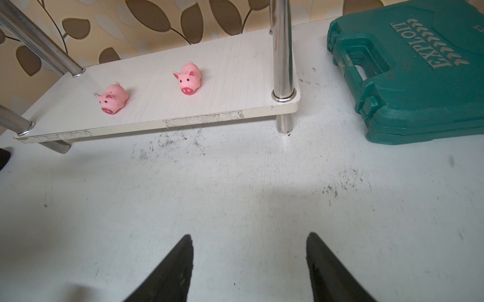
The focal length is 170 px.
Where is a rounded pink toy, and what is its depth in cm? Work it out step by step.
Pixel: (189, 77)
Endpoints: (179, 85), (200, 72)
Apparent span = √((200 - 179)² + (85 - 72)²) = 25 px
Physical span ≈ 3.8 cm
Depth = focal length × physical span / apparent span = 170 × 3.8 / 25 = 25.8 cm
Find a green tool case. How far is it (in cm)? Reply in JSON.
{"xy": [416, 42], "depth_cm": 22.8}
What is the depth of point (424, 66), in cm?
20.4
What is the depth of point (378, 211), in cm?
18.9
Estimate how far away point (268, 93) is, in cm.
23.6
